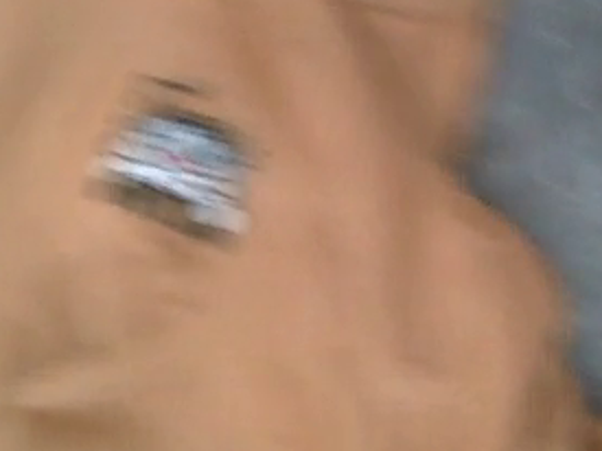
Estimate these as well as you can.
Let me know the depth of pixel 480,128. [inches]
It's about 9.4in away.

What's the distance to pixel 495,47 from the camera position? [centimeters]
Depth: 23.8cm.

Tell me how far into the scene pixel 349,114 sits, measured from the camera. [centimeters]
Approximately 22.7cm.

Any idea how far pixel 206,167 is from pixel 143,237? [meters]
About 0.026m apart.

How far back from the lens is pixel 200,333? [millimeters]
About 234mm.

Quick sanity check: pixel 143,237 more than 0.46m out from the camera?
No.

